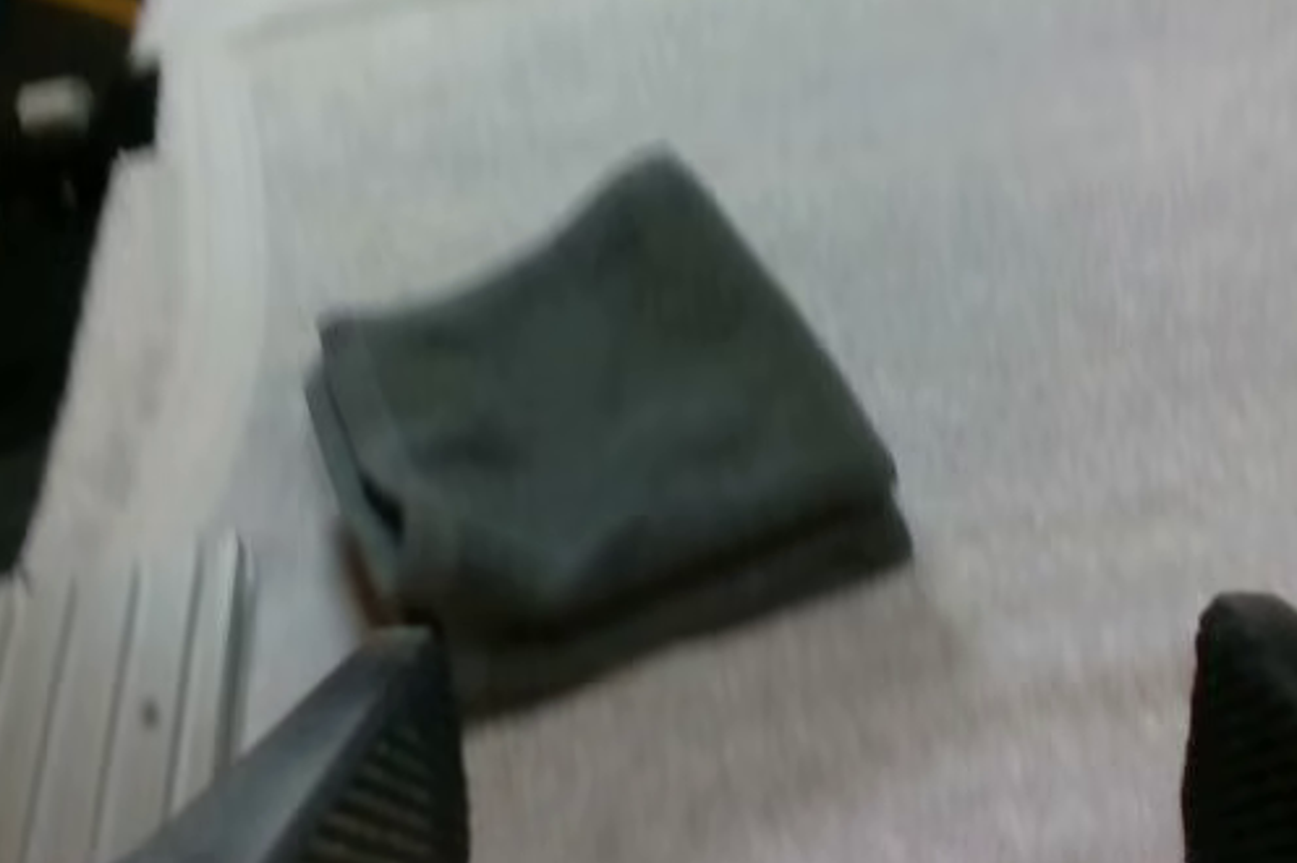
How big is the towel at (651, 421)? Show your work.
True span ≈ 14.5 cm
Opposite edges: (362, 567), (815, 339)
Apparent span = √((815 - 362)² + (567 - 339)²) = 507 px
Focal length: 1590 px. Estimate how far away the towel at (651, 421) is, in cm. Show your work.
Depth = focal length × true span / apparent span = 1590 × 14.5 / 507 = 45.5 cm
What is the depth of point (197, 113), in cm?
66.6
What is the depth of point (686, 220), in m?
0.508
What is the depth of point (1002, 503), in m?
0.474
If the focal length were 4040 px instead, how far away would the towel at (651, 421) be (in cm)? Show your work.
Depth = focal length × true span / apparent span = 4040 × 14.5 / 507 = 115.5 cm
